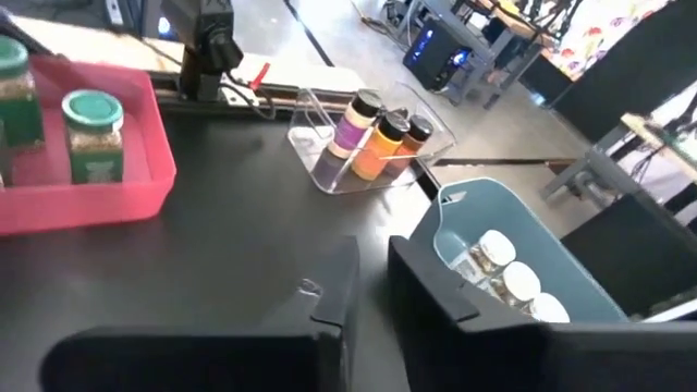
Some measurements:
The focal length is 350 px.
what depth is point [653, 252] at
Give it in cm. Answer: 213 centimetres.
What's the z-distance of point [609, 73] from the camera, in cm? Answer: 407 centimetres.
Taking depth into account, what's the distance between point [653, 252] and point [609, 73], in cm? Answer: 287 centimetres.
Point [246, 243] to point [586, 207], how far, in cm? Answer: 366 centimetres.
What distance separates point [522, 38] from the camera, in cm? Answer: 315 centimetres.
